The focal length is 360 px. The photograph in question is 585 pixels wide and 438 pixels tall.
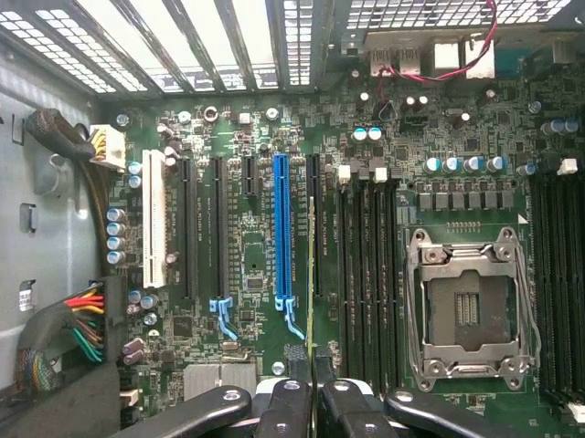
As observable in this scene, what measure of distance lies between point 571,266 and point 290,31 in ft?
0.72

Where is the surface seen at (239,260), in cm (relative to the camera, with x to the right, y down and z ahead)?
(-3.4, 2.4, 23.4)

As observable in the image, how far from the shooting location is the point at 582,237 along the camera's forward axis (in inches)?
8.96

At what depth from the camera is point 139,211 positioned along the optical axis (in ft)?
0.77

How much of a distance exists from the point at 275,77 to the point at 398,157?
0.305 feet

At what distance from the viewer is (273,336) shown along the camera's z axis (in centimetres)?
23.1

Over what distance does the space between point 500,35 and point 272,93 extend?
13.8cm

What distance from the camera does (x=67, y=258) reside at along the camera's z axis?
0.674ft

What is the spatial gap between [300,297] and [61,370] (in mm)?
139

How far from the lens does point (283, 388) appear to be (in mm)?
94

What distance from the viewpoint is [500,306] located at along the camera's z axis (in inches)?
8.89

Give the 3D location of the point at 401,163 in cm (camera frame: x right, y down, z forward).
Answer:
(7.1, -3.9, 23.4)

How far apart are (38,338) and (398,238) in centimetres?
20.2

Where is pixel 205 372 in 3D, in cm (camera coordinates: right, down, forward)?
(-5.4, 9.4, 22.5)

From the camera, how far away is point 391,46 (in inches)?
8.47

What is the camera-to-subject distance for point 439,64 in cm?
20.7

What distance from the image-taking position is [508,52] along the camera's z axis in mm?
221
